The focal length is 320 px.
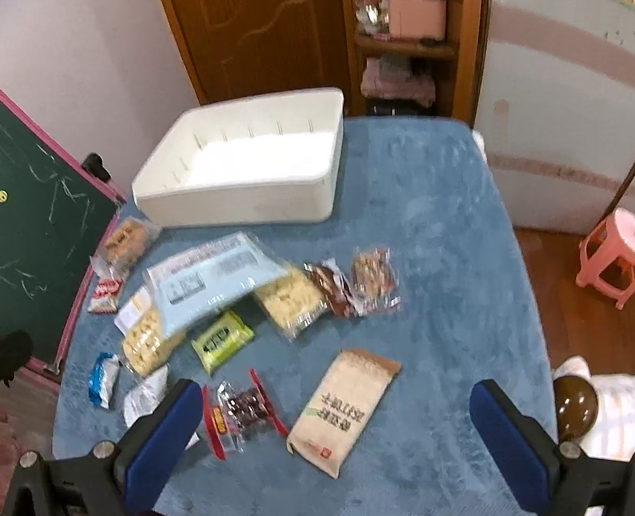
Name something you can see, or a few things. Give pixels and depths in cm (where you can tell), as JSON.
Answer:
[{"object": "tan packet", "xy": [344, 412], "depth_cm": 28.8}, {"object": "pink stool", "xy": [619, 251]}, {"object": "red-edged packet", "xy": [241, 412], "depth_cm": 30.6}]

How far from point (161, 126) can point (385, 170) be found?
1.300 metres

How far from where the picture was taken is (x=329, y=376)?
31.4 cm

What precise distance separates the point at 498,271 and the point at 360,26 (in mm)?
1127

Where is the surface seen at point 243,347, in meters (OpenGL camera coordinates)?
(-0.090, -0.107, -0.364)

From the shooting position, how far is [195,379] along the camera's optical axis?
35.1 cm

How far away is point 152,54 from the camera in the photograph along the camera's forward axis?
1137 mm

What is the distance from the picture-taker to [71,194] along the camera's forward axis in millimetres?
658

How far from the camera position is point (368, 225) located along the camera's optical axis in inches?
17.24

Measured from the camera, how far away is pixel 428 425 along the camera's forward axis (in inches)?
10.79

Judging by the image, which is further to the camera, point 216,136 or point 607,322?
point 607,322

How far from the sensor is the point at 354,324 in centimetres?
35.6

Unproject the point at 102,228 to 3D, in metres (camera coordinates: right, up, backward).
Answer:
(-0.604, 0.096, -0.739)

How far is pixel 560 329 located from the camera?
895mm

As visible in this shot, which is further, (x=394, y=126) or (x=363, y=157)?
(x=394, y=126)

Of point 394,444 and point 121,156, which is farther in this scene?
point 121,156

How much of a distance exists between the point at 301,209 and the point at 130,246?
289mm

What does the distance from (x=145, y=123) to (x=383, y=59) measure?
107.6cm
